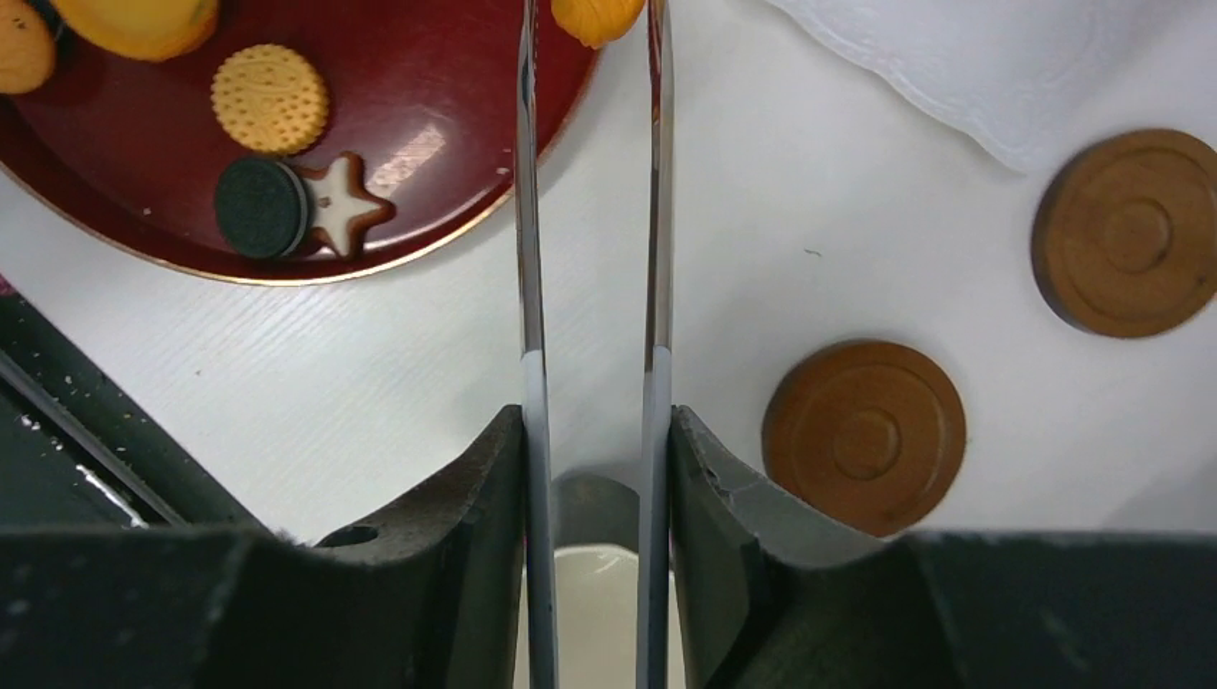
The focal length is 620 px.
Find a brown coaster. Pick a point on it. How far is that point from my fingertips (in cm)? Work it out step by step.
Where the fingertips would meet: pixel (598, 416), depth: about 15.0 cm
Brown coaster: pixel (864, 434), depth: about 32.8 cm
Forward = object depth - fingertip depth = 32.8 - 15.0 = 17.8 cm
Right of the fingertips: about 13.9 cm
Down from the fingertips: about 3.0 cm
Straight-line distance = sqrt(forward^2 + right^2 + down^2) = sqrt(17.8^2 + 13.9^2 + 3.0^2) = 22.8 cm
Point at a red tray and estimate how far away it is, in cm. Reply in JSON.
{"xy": [115, 147], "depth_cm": 28.2}
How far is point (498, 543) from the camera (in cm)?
9.6
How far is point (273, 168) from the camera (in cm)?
26.9
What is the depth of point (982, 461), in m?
0.345
